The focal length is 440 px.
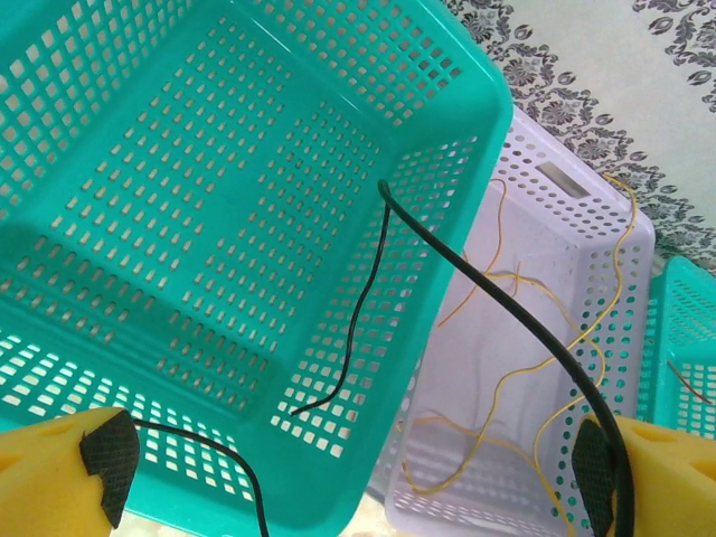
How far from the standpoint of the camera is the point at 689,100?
1.204ft

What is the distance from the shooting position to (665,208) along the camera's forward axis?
48.4 cm

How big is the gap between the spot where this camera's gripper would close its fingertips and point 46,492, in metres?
0.055

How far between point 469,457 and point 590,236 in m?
0.284

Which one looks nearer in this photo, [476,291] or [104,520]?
[104,520]

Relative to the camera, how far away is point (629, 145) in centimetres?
43.0

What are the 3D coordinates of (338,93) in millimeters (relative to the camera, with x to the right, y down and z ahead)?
(-10, -154, 378)

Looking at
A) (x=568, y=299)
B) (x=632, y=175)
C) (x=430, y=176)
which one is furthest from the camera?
(x=568, y=299)

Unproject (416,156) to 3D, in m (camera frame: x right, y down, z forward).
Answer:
(0.057, -0.101, 0.381)

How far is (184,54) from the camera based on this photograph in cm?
31.8

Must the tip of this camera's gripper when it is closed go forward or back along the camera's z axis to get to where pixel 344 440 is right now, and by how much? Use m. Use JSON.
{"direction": "forward", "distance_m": 0.157}

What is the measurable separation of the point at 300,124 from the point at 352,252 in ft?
0.369

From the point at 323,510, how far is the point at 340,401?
0.207ft

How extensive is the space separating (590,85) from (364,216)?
0.770 ft

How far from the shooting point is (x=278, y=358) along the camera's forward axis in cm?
32.7

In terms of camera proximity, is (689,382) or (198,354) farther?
(689,382)

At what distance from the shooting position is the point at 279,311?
0.333 meters

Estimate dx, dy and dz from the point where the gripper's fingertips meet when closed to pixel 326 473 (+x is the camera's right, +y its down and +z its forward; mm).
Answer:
(-14, 78, 151)

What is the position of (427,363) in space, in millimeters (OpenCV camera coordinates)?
(69, 81, 394)

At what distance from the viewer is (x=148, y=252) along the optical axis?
29.4cm

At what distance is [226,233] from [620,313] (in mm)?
397

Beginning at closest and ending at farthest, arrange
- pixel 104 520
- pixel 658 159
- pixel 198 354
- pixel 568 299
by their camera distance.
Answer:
pixel 104 520
pixel 198 354
pixel 658 159
pixel 568 299

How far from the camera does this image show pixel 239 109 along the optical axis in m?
0.335

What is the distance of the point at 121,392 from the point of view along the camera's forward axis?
0.255 metres

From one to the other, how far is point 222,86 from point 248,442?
0.258 meters

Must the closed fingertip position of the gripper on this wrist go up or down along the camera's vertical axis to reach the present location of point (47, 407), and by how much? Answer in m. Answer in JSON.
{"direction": "down", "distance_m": 0.027}

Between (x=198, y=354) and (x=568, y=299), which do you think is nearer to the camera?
(x=198, y=354)
